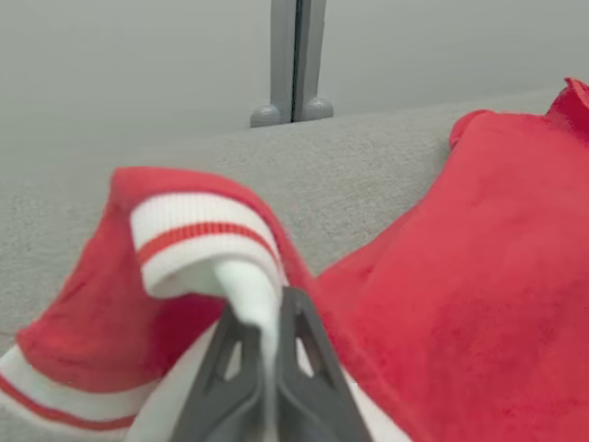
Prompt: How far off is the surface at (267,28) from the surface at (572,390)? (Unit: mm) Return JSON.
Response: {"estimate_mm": 545}

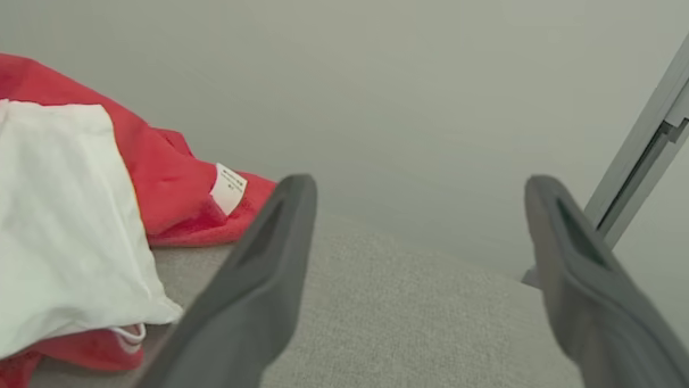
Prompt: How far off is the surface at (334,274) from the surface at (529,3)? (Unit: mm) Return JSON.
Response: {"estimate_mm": 413}

